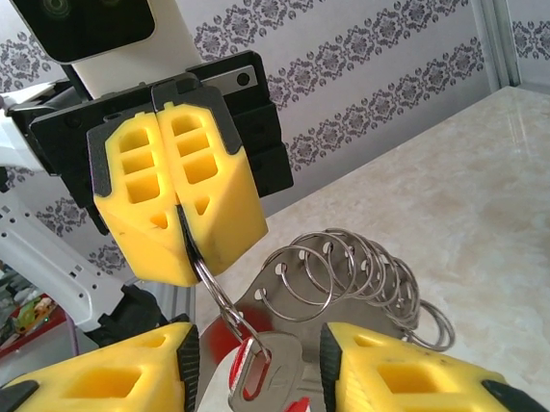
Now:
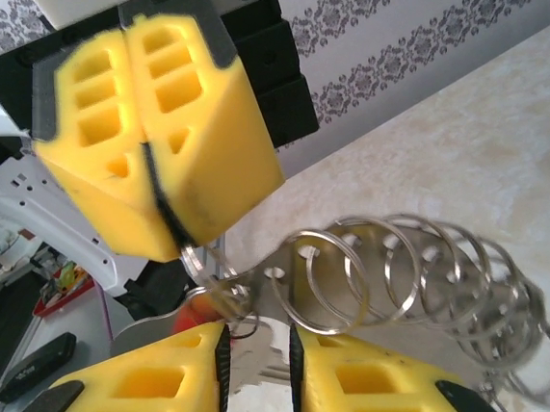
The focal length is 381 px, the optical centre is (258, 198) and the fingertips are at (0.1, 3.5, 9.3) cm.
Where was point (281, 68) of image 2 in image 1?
[267, 138]
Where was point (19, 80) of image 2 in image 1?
[64, 138]
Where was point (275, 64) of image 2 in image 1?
[263, 135]
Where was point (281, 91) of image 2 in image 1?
[266, 156]
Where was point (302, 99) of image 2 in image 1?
[282, 162]
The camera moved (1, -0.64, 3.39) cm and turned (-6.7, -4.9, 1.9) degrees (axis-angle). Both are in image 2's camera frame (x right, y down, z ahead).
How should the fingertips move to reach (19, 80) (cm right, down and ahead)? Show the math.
Same point in image 1: (64, 138)
Lens distortion: small
With the camera's turn undone = (64, 138) rotated by (6.7, 4.9, -1.9) degrees = (97, 100)
Disparity in x = 97 - 19 = 78 px
Pixels from centre = 97 - 258 = -161 px
Depth = (focal length * move right - pixels from centre * move ahead) / disparity = (381 * 1 - (-161) * 3.39) / 78 = (381 - (-545.79)) / 78 = 926.79 / 78 = 11.9 cm
Right of the camera ~ -7.6 cm
Down from the camera ~ -3.8 cm
From the fingertips = (right, down, depth) - fingertips = (-7.6, -3.8, 11.9) - (0.1, 3.5, 9.3) = (-7.7, -7.3, 2.6) cm
Is that point where the fingertips would close? no
